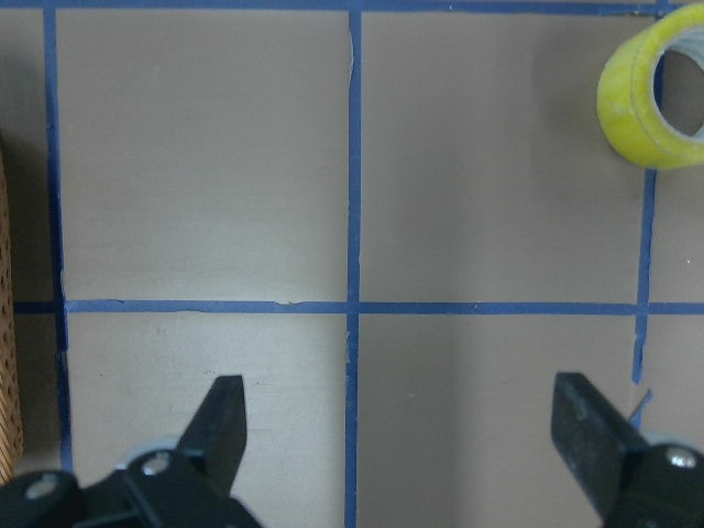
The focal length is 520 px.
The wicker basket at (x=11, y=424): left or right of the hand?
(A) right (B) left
B
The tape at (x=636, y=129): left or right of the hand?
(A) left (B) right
B
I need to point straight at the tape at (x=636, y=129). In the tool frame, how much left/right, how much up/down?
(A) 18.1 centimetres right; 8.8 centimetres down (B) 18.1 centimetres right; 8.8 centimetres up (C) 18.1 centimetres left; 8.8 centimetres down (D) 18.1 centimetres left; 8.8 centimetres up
B
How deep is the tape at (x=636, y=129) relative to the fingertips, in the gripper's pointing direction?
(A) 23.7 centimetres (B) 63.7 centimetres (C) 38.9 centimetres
A
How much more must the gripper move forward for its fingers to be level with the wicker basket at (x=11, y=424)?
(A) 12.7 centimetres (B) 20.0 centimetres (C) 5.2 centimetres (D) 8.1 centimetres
B
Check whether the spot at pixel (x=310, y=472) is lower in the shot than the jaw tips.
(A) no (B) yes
B
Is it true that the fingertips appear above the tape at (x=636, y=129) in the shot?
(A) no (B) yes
A
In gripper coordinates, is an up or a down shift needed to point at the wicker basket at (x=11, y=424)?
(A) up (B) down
B
